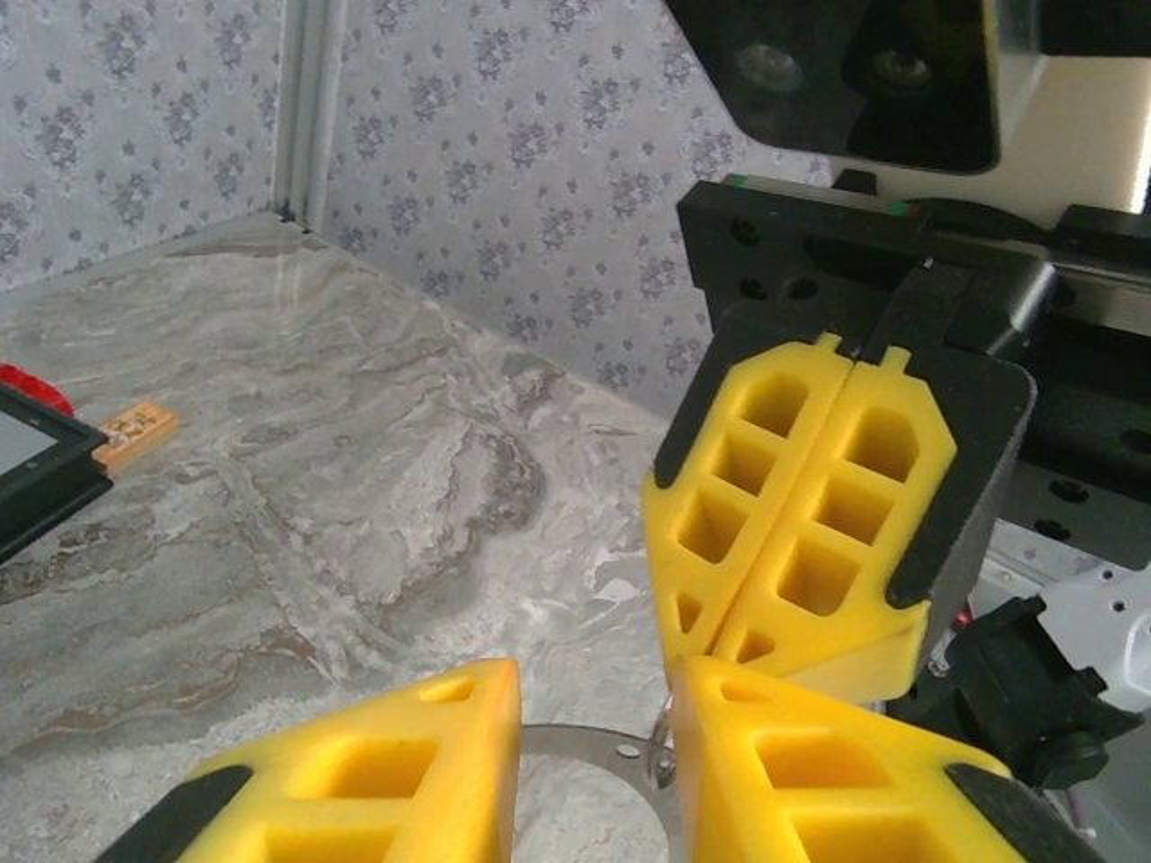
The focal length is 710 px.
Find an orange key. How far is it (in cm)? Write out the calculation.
Position in the image: (135, 428)
Edges: (97, 458), (166, 410)
Size in pixels = √((166 - 97)² + (458 - 410)²) = 84 px
Physical size ≈ 5.4 cm
Distance from the camera = focal length × physical size / size in pixels = 710 × 5.4 / 84 = 45.6 cm
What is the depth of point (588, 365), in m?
0.799
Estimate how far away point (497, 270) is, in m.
0.785
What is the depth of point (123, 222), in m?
0.632
